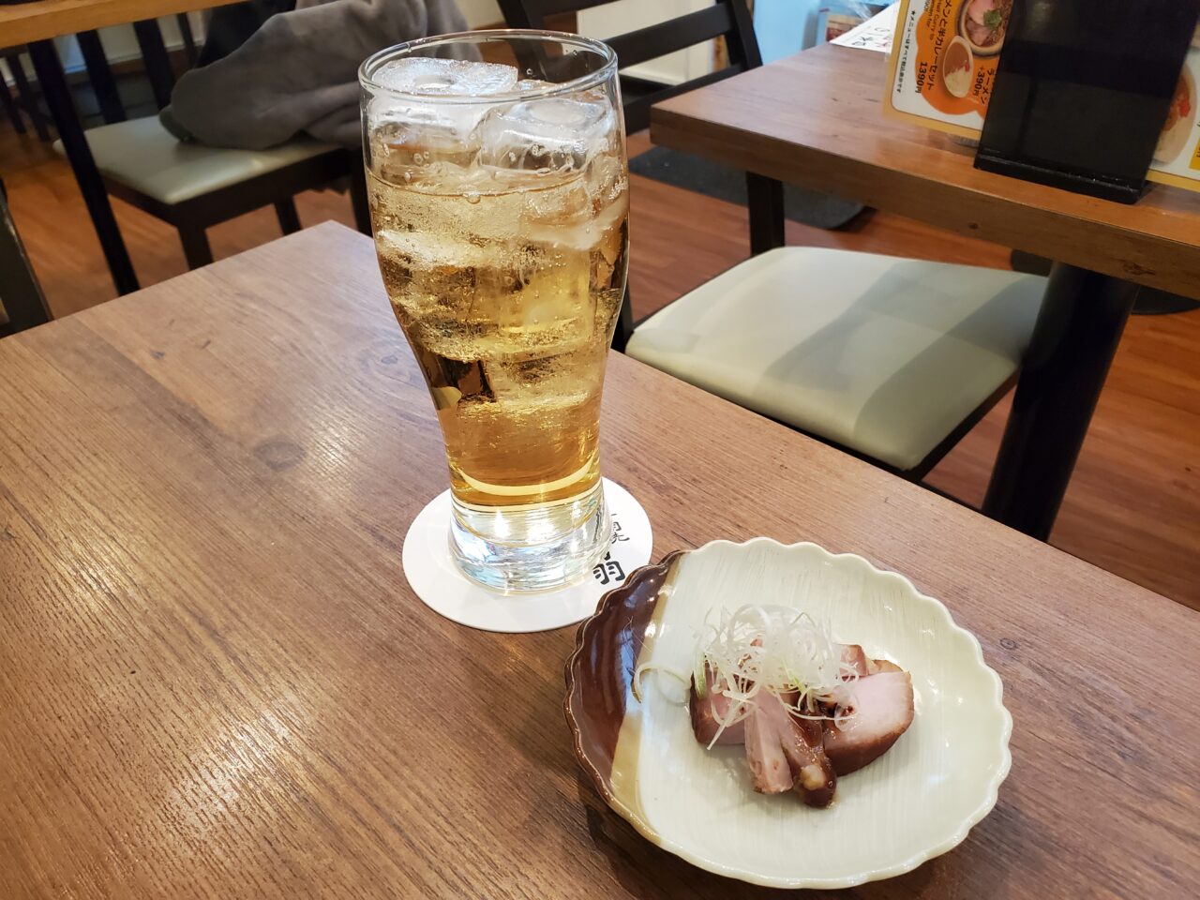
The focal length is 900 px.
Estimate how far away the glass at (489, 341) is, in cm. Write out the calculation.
Opposite edges: (486, 31), (524, 592)
Real size ≈ 18.0 cm
Size in pixels = √((524 − 486)² + (592 − 31)²) = 562 px
Depth = focal length × real size ÷ size in pixels = 900 × 18.0 ÷ 562 = 28.8 cm
